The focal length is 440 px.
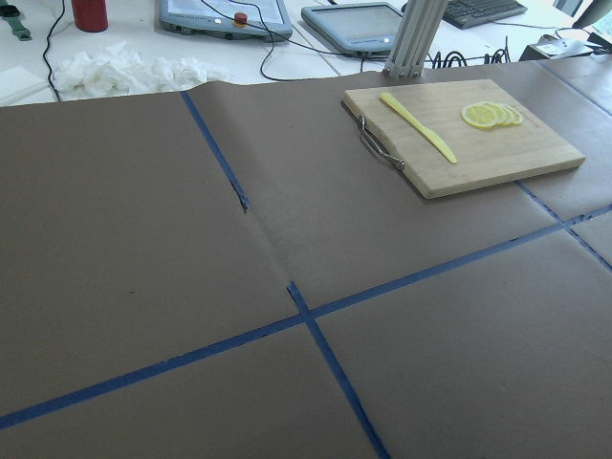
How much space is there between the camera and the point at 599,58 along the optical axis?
1092 mm

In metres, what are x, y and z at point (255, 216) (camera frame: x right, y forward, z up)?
(-0.058, 0.505, 0.018)

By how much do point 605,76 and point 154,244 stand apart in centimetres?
108.5

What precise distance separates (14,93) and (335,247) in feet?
1.993

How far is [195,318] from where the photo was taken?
403 mm

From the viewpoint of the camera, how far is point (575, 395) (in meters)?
0.426

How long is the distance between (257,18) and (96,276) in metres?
0.812

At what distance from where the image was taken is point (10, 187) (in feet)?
1.525

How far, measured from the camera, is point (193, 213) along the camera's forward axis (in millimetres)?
490

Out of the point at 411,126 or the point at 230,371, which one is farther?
the point at 411,126

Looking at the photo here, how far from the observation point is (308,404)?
14.57 inches

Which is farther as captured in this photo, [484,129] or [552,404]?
[484,129]

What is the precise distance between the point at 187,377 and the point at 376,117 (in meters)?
0.462

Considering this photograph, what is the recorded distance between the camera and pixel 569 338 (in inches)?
18.58

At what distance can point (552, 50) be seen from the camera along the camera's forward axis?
3.802 feet

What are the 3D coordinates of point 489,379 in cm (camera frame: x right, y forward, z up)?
(17.2, 42.0, -13.9)

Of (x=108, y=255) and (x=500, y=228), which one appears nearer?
(x=108, y=255)

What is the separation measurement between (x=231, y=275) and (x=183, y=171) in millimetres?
164

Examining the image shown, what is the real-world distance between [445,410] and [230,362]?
192mm

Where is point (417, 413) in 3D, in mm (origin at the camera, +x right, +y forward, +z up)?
(96, 383, -157)

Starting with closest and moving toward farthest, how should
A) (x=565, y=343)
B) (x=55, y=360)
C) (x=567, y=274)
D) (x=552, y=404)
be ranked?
(x=55, y=360), (x=552, y=404), (x=565, y=343), (x=567, y=274)

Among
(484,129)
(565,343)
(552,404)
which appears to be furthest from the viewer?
(484,129)

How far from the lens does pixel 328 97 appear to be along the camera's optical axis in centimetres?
71.3
